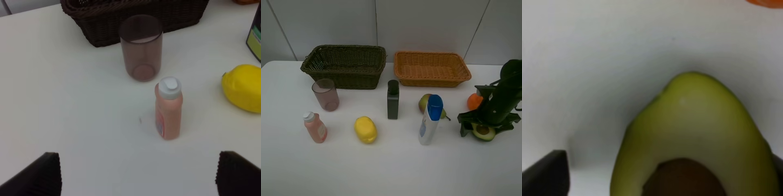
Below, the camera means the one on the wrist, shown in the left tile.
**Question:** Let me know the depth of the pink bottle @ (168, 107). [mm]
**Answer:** 266 mm.

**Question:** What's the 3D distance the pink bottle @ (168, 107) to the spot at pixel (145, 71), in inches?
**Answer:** 4.7 in.

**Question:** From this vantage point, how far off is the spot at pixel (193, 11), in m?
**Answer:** 0.451 m.

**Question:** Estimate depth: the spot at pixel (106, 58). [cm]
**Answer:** 43.7 cm.

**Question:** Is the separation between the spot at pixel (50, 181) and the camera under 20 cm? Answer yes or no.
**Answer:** Yes.

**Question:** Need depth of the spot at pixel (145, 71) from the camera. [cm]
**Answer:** 36.9 cm.

